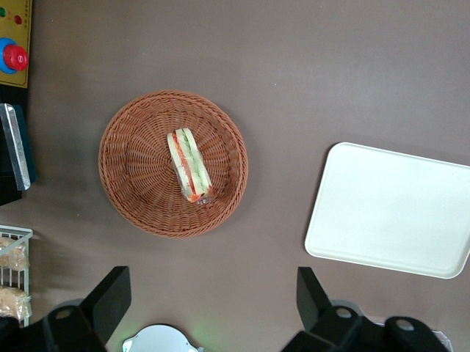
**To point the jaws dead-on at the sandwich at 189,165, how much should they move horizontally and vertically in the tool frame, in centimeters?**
left 7.0 centimeters; up 2.0 centimeters

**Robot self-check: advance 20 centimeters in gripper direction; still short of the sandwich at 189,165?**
yes

